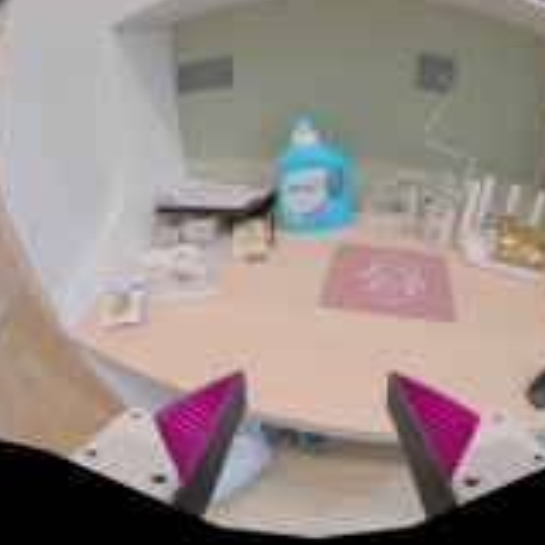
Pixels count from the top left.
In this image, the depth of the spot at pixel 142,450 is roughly 8.0cm.
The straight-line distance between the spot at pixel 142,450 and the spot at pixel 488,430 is 12.2cm.
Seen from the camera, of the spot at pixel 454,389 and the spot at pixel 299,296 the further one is the spot at pixel 299,296.
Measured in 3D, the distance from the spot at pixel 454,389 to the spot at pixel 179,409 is 42.2cm.
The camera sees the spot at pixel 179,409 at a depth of 11.5cm.
